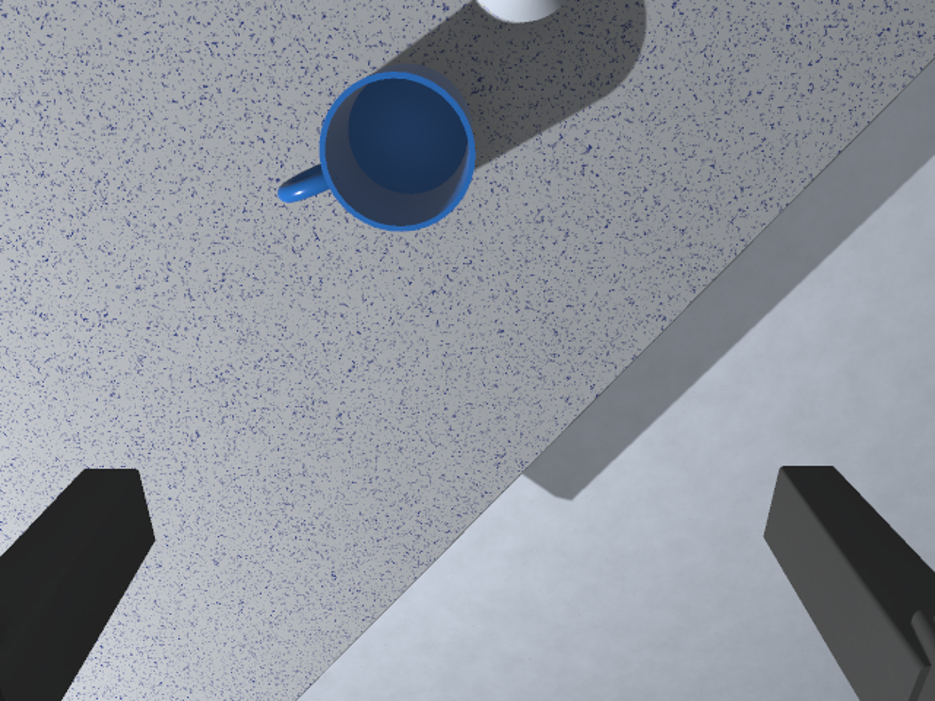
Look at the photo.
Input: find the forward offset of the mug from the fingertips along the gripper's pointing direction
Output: Roughly 0.343 meters
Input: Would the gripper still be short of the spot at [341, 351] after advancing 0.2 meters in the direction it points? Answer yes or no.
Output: Yes
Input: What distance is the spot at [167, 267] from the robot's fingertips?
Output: Roughly 0.404 meters
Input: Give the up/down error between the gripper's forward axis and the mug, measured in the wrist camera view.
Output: Up 0.003 meters
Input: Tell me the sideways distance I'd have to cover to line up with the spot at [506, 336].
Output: Right 0.032 meters
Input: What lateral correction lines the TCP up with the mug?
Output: Left 0.041 meters
